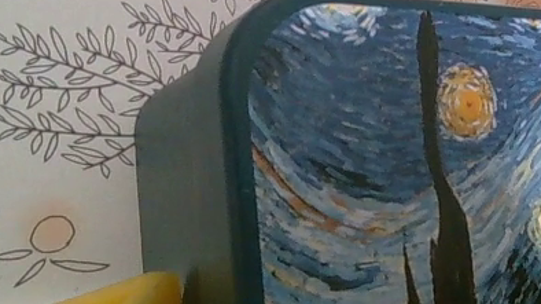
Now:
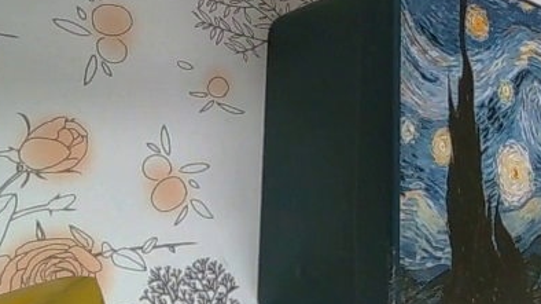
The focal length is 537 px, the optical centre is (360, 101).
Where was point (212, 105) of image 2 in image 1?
[41, 267]
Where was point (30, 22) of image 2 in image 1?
out of view
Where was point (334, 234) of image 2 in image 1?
out of view
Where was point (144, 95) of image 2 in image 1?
out of view
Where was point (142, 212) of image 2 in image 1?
out of view
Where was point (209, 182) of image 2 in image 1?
out of view
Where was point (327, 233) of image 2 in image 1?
out of view
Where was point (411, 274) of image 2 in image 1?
out of view
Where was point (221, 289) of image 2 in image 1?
out of view
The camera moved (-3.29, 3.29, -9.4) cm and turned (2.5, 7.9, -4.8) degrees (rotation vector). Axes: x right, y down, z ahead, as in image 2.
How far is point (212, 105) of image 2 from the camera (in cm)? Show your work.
Same point in image 1: (41, 267)
Lens distortion: small
Without the rotation = (41, 267) rotated by (-2.5, -7.9, 4.8) degrees = (-91, 278)
Disparity in x = -91 − 212 = -303 px
Pixels from centre = -91 − 360 = -451 px
Depth = (focal length × move right − pixels from centre × move ahead) ÷ disparity = (537 × (-3.29) − (-451) × (-9.4)) ÷ (-303) = (-1766.73 − 4239.4) ÷ (-303) = -6006.13 ÷ (-303) = 19.8 cm
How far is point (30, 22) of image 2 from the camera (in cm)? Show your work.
Same point in image 1: out of view, so can't triangulate
Depth by eye ≈ 16.1 cm
